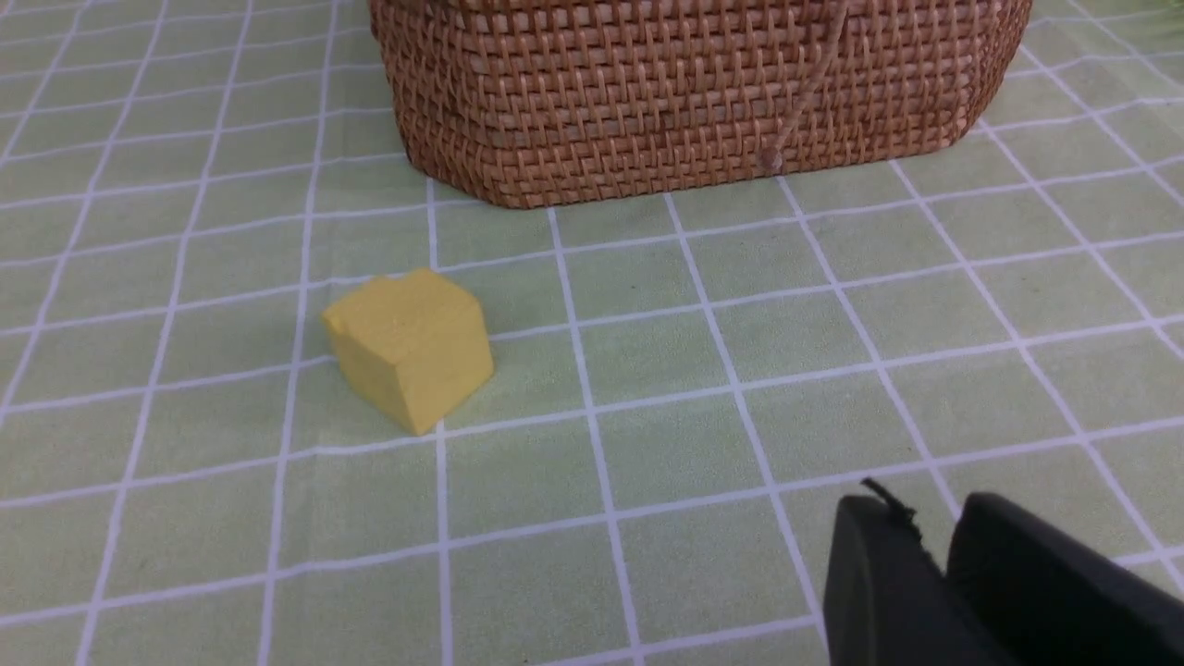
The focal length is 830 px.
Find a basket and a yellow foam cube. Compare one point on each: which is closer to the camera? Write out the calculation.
Basket: pixel (693, 93), depth ≈ 31.1 cm
Yellow foam cube: pixel (406, 348), depth ≈ 24.2 cm
Comparison: 24.2 < 31.1
Answer: yellow foam cube
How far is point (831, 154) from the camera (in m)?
0.34
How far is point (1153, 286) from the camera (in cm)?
29.1
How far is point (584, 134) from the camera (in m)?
0.32
